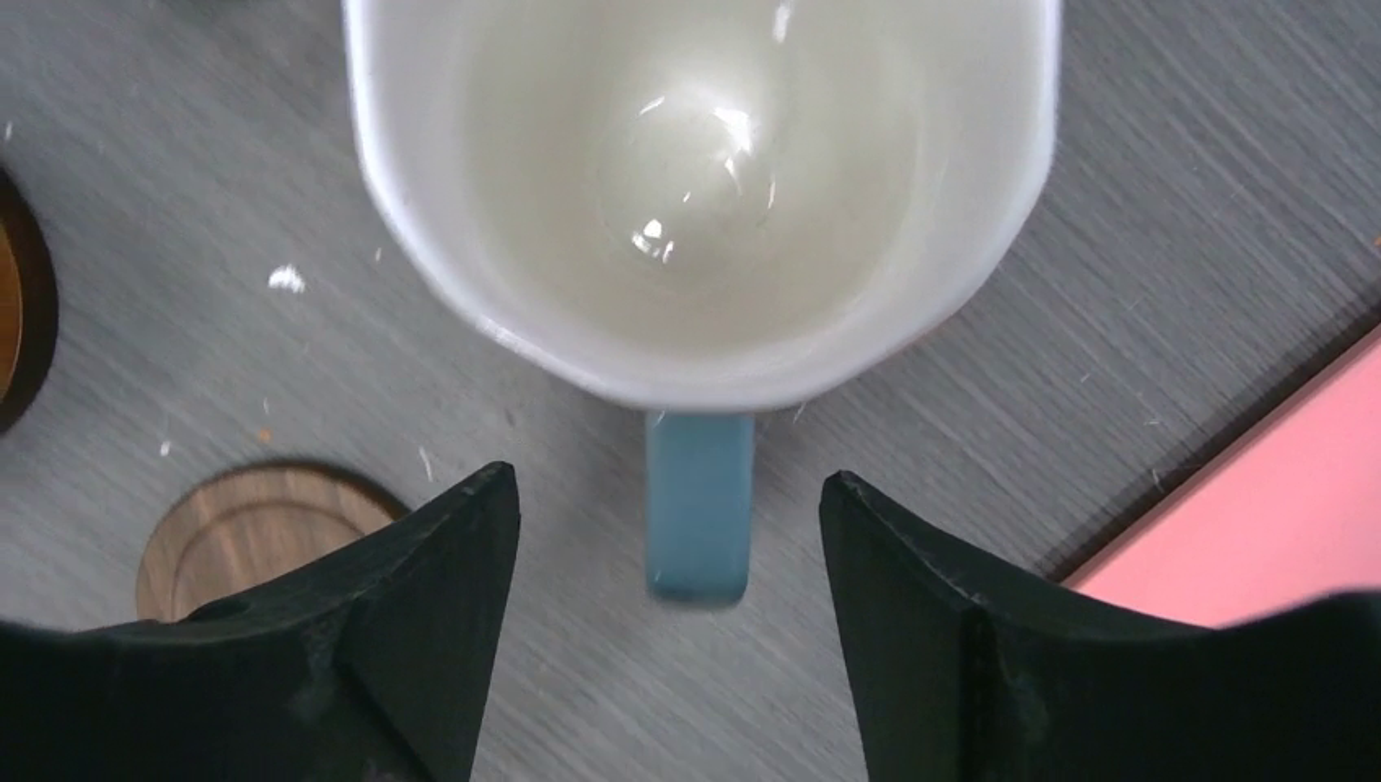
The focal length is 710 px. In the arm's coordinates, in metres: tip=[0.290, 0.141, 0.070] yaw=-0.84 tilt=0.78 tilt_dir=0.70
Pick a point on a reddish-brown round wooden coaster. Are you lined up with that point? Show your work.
Reddish-brown round wooden coaster: at (271, 514)
Going straight down, the gripper lands at: (667, 485)
Error right in the image ≈ -0.114 m
Error up in the image ≈ -0.020 m
Image right, in the arm's axes = (cos(yaw), sin(yaw)) = (cos(-0.84), sin(-0.84)) = (0.667, -0.745)
Image up, in the arm's axes = (-sin(yaw), cos(yaw)) = (0.745, 0.667)
Move = error right × image right + error up × image up = -0.114 × (0.667, -0.745) + (-0.020) × (0.745, 0.667) = (-0.091, 0.072) m
New position = tip + move = (0.290, 0.141) + (-0.091, 0.072) = (0.199, 0.213) m
Length of the move = √((-0.091)² + 0.072²) = 0.116 m
Lined up (within 0.02 m)? 0.116 ≥ 0.02, so no
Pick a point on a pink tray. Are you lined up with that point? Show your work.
Pink tray: at (1258, 538)
Going straight down, the gripper lands at: (667, 485)
Error right in the image ≈ 0.181 m
Error up in the image ≈ -0.030 m
Image right, in the arm's axes = (cos(yaw), sin(yaw)) = (cos(-0.84), sin(-0.84)) = (0.667, -0.745)
Image up, in the arm's axes = (-sin(yaw), cos(yaw)) = (0.745, 0.667)
Move = error right × image right + error up × image up = 0.181 × (0.667, -0.745) + (-0.030) × (0.745, 0.667) = (0.098, -0.155) m
New position = tip + move = (0.290, 0.141) + (0.098, -0.155) = (0.388, -0.014) m
Length of the move = √(0.098² + (-0.155)²) = 0.183 m
Lined up (within 0.02 m)? 0.183 ≥ 0.02, so no
